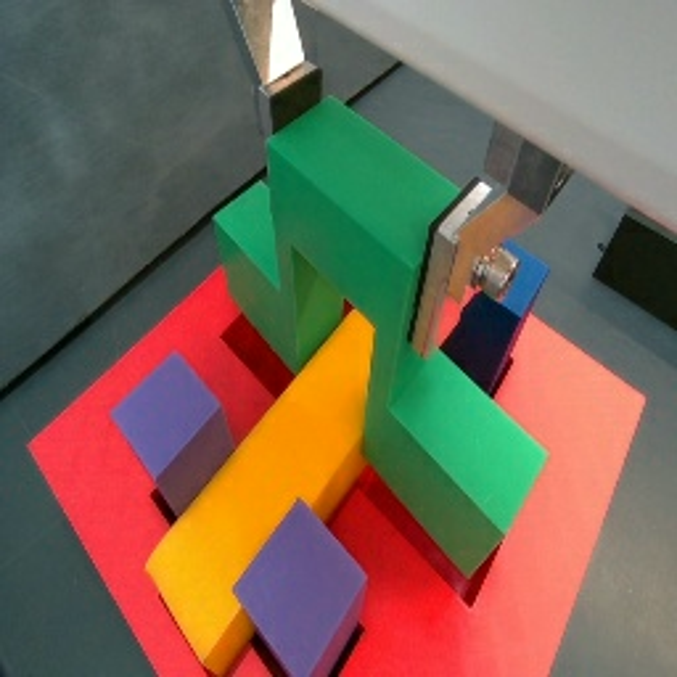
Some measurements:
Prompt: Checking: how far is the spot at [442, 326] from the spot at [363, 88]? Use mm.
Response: Around 391 millimetres.

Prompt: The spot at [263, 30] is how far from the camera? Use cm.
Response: Around 12.9 centimetres.

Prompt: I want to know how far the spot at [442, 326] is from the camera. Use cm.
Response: Around 12.4 centimetres.

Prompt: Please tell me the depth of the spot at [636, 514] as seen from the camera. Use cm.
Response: Around 24.5 centimetres.

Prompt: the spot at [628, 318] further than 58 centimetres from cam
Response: No.

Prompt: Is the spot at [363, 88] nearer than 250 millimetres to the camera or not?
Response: No.

